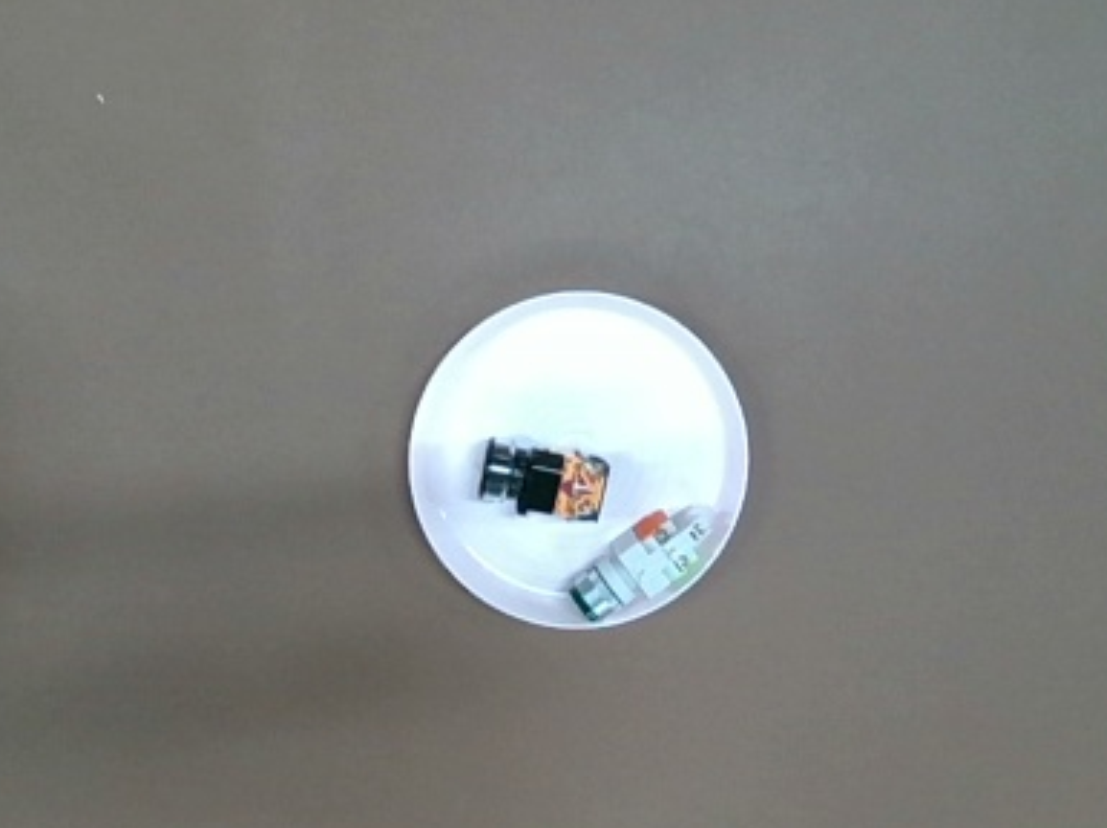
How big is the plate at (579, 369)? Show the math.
True size ~ 18.5 cm
Edge pixels: (577, 291), (577, 628)
Size in the image = 628 - 291 = 337 px
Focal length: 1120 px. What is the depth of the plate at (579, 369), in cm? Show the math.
Depth = focal length * true size / size in the image = 1120 * 18.5 / 337 = 61.5 cm
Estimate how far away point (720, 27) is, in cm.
58.1
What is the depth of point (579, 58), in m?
0.583
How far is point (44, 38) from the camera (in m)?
0.580
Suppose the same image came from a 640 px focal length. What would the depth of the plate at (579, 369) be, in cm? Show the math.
Depth = focal length * true size / size in the image = 640 * 18.5 / 337 = 35.1 cm
